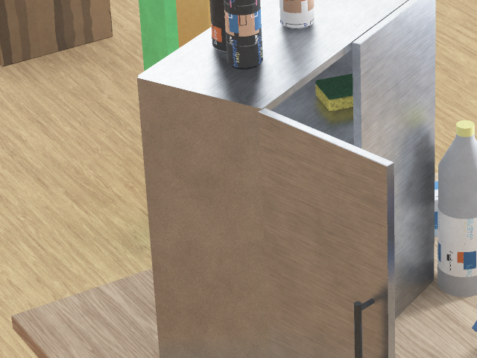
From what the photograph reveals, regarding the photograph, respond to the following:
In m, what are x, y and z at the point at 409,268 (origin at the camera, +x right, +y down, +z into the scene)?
(0.289, 0.152, 3.102)

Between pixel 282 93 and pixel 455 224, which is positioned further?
pixel 455 224

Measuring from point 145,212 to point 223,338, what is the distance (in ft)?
7.646

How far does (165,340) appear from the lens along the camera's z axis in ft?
9.533

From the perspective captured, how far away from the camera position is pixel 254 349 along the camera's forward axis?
2.802m

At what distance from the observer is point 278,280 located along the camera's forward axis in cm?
269.2

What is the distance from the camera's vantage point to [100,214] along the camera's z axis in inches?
202.65

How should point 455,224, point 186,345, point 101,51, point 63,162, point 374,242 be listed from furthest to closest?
point 101,51, point 63,162, point 455,224, point 186,345, point 374,242

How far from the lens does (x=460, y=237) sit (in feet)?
10.168

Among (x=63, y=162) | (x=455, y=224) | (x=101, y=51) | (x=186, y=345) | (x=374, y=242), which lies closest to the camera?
(x=374, y=242)

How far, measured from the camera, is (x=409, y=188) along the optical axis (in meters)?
3.027

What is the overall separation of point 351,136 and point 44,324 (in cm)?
65.1

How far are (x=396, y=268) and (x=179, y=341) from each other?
407 mm

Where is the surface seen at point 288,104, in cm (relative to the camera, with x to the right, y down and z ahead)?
(8.1, -12.2, 299.8)

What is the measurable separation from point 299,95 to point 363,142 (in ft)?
0.716

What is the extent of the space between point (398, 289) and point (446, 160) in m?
0.230

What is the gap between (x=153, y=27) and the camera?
473.0 cm

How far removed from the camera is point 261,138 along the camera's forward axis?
259.6 centimetres

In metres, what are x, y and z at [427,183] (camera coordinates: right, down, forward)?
(0.317, 0.008, 3.083)

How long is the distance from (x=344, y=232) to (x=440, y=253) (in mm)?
642

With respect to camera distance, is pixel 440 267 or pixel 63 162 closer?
pixel 440 267

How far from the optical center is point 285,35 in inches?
110.15

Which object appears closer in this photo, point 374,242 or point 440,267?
point 374,242
